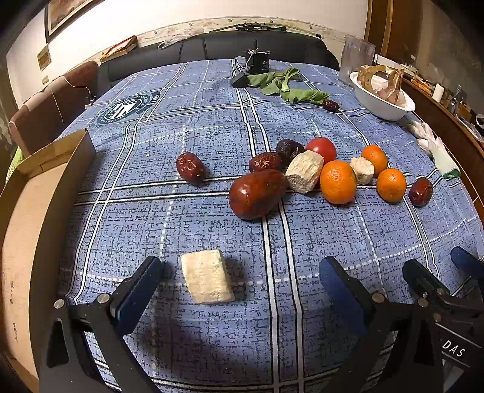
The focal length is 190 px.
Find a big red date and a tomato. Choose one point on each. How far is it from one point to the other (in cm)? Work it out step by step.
Big red date: pixel (190, 168), depth ≈ 14.4 cm
Tomato: pixel (323, 146), depth ≈ 14.8 cm
Offset in the image plane ≈ 11.5 cm
Depth offset = 14.8 - 14.4 = 0.4 cm
Total distance = √(offset in the image plane² + depth offset²) = √(11.5² + 0.4²) = 11.5 cm
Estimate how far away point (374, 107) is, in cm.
24.2
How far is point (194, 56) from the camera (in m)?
0.91
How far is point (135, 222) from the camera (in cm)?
13.2
